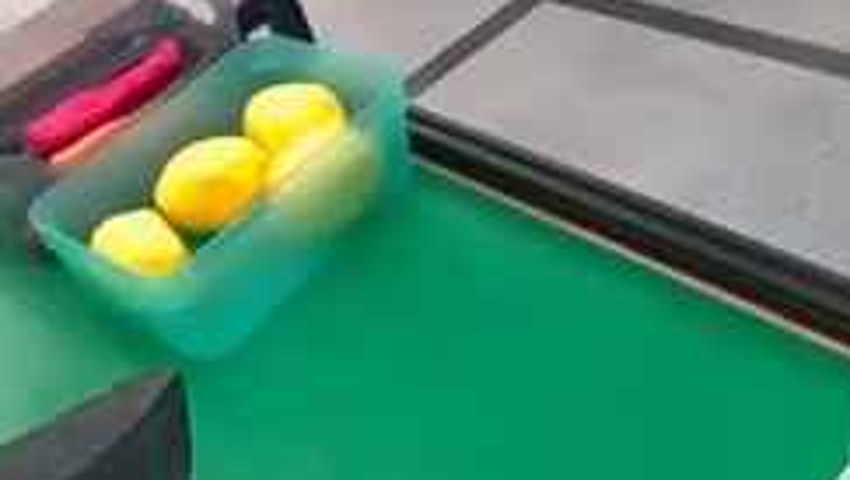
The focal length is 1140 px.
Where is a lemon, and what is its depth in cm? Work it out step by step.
Pixel: (215, 176)
Endpoints: (172, 221), (251, 142)
Span in the image = √((251 - 172)² + (221 - 142)²) = 112 px
True span ≈ 6.3 cm
Depth = focal length × true span / span in the image = 1140 × 6.3 / 112 = 64.1 cm
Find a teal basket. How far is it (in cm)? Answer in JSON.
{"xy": [197, 306], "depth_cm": 57.6}
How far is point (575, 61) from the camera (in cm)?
234.3
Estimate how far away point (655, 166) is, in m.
2.021
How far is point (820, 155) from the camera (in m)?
1.940
